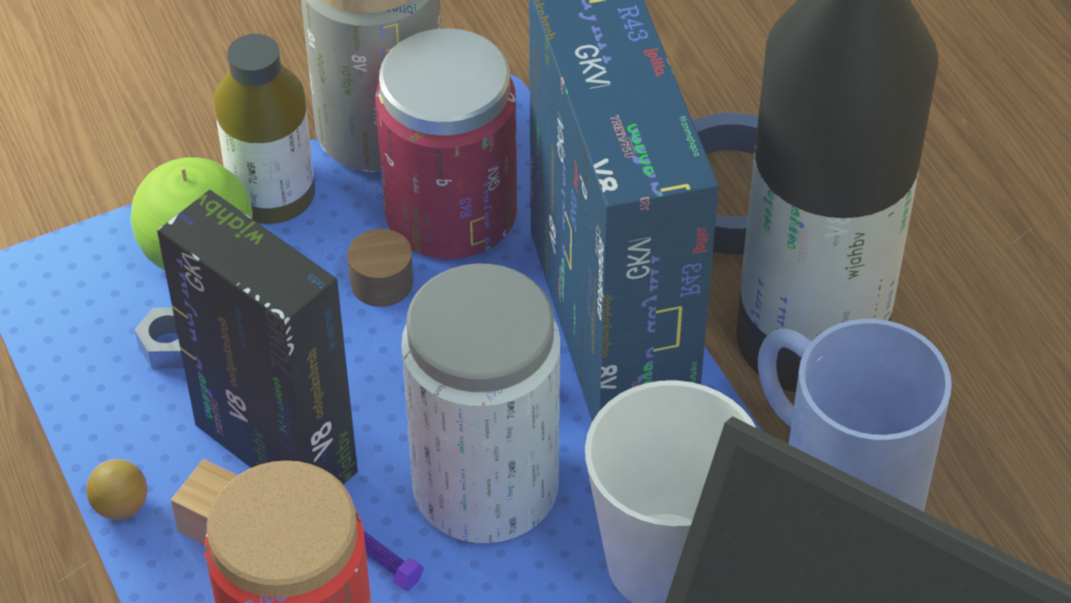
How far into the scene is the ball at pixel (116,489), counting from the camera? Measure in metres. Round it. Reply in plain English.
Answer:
The camera is 1.3 m from the ball at pixel (116,489).
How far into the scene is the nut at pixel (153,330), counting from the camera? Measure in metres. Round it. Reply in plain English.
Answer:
The camera is 1.4 m from the nut at pixel (153,330).
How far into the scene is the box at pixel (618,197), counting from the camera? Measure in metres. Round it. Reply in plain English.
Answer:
The camera is 1.2 m from the box at pixel (618,197).
